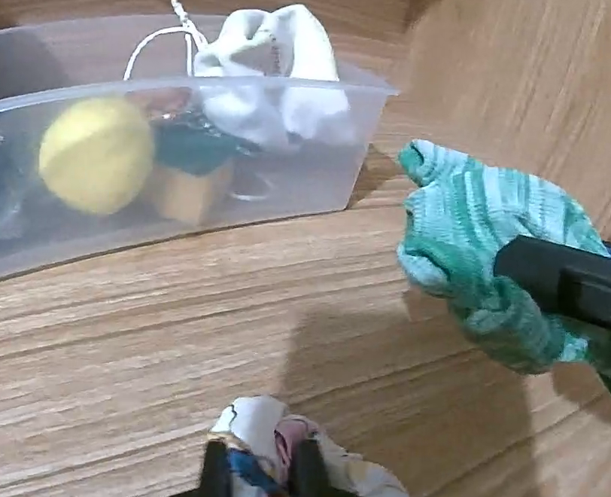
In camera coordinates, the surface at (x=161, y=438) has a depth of 12.1 cm.
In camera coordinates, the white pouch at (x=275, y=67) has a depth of 19.9 cm.
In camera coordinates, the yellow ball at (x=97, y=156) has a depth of 15.0 cm.
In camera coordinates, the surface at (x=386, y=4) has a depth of 45.1 cm.
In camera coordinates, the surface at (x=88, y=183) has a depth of 15.4 cm.
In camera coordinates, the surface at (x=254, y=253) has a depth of 20.1 cm.
